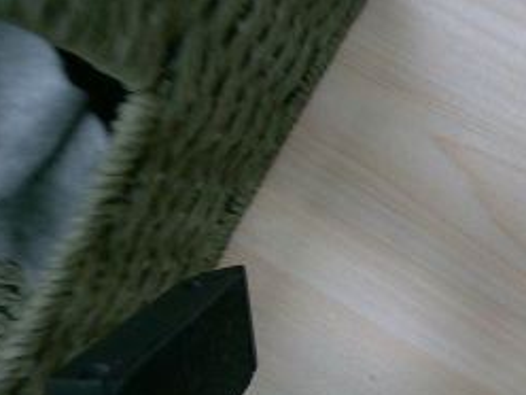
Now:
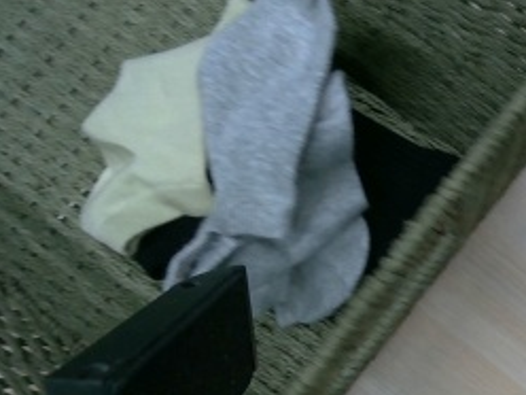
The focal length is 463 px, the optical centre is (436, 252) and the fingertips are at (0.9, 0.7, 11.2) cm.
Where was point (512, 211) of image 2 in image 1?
[345, 85]
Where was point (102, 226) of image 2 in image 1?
out of view
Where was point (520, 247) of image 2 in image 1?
[365, 136]
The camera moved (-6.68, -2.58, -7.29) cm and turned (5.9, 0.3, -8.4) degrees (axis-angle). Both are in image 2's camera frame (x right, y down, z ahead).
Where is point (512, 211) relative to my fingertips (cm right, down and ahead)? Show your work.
Same point in image 1: (345, 85)
Lens distortion: small
Corrected for the turn = (345, 85) rotated by (-5.9, -0.3, 8.4) degrees = (367, 126)
Disparity in x = 367 - 512 = -145 px
Pixels from centre = 367 - 436 = -69 px
Depth = (focal length × move right - pixels from centre × move ahead) / disparity = (463 × (-6.68) - (-69) × (-7.29)) / (-145) = (-3092.84 - 503.01) / (-145) = -3595.85 / (-145) = 24.8 cm
Right of the camera = (x - centre x) × depth / focal length = (512 - 436) × 24.8 / 463 = 4.1 cm
Down from the camera = (y - centre y) × depth / focal length = (211 - 252) × 24.8 / 463 = -2.2 cm
From the fingertips = (right, down, depth) - fingertips = (4.1, -2.2, 24.8) - (0.9, 0.7, 11.2) = (3.2, -2.9, 13.6) cm
Is that point where the fingertips would close? no
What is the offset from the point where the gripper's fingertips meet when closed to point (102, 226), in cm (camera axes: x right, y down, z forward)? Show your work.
Same point in image 1: out of view, so can't triangulate
Depth by eye ≈ 22.4 cm
Right of the camera = (x - centre x) × depth / focal length = (102 - 436) × 22.4 / 463 = -16.2 cm
Down from the camera = (y - centre y) × depth / focal length = (226 - 252) × 22.4 / 463 = -1.3 cm
From the fingertips = (right, down, depth) - fingertips = (-16.2, -1.3, 22.4) - (0.9, 0.7, 11.2) = (-17.1, -2.0, 11.2) cm
Is that point where the fingertips would close? no
